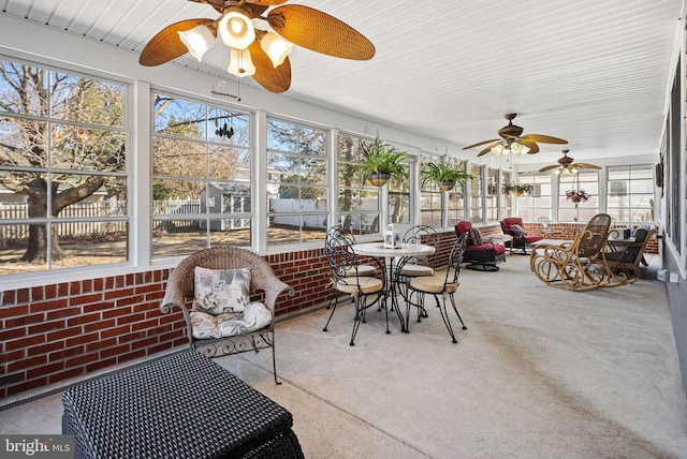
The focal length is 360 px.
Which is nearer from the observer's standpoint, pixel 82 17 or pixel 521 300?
pixel 82 17

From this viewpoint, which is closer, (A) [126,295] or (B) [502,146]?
(A) [126,295]

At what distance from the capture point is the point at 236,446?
4.10 ft

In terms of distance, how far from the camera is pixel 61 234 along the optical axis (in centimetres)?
264

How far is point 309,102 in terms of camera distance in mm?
4227

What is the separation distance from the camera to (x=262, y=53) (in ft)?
5.88

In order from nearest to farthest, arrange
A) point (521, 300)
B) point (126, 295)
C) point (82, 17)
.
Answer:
point (82, 17)
point (126, 295)
point (521, 300)

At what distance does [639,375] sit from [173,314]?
3.55m

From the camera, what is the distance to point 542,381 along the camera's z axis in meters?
2.48

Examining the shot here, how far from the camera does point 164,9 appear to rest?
2254 millimetres

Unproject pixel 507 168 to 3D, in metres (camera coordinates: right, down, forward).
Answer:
(4.35, -1.61, 9.65)

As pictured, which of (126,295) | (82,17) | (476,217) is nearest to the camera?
(82,17)

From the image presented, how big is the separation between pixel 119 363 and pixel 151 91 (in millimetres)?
2181

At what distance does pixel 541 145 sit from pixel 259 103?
19.5 ft

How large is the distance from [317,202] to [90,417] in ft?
11.0

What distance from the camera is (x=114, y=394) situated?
1542mm

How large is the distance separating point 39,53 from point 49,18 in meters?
0.23

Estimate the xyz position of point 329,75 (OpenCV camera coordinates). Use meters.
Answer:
(-0.14, -1.44, 3.39)

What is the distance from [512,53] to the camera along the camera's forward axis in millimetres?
2875

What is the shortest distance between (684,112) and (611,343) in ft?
6.67

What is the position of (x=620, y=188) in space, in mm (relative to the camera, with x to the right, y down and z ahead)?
(7033, -1047, 9195)

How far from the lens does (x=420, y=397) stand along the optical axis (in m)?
2.29

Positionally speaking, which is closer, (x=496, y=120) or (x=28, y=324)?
(x=28, y=324)
